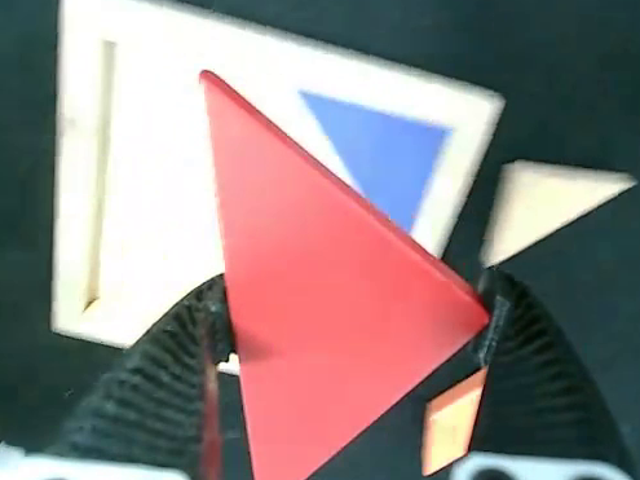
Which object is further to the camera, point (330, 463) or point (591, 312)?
point (330, 463)

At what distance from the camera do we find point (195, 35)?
16.5cm

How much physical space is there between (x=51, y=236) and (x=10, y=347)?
0.06 meters

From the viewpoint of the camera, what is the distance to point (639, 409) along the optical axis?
0.23 metres

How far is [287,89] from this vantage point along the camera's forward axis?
0.561 ft

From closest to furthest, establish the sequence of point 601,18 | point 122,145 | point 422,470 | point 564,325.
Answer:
point 601,18
point 122,145
point 564,325
point 422,470

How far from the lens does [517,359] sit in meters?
0.10

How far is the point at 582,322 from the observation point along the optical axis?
0.21 metres

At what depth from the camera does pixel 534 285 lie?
0.659 feet

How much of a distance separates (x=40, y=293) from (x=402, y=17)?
0.16 meters

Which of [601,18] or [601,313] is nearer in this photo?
[601,18]

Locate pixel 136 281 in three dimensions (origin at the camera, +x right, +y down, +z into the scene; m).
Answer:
(-0.064, 0.014, 0.208)

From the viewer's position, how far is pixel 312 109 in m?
0.17

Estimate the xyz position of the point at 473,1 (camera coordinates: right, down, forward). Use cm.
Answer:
(4.3, -6.6, 15.8)

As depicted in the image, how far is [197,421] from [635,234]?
159 millimetres

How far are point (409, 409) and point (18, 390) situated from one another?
0.508ft

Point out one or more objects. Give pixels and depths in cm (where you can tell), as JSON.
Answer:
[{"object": "red triangle", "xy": [314, 296]}, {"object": "blue triangle", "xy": [382, 148], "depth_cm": 17.7}]

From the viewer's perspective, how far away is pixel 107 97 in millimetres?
176
